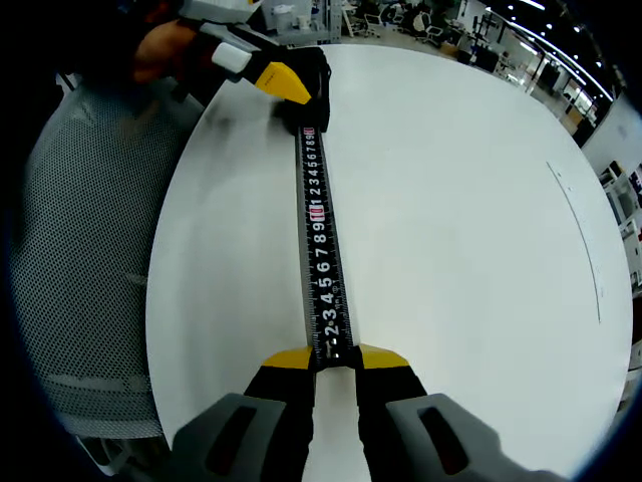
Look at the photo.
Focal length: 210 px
> distance from camera to the point at x=324, y=87? (in meters) Just the number.
0.156
> What distance separates the point at x=234, y=175 from the camera? (in meters) Just the number.
0.183
> Would you say the point at x=308, y=291 or the point at x=307, y=91 is farther from the camera?
point at x=307, y=91
> camera to the point at x=191, y=229 distance pls
(in meters) Just the number.
0.162
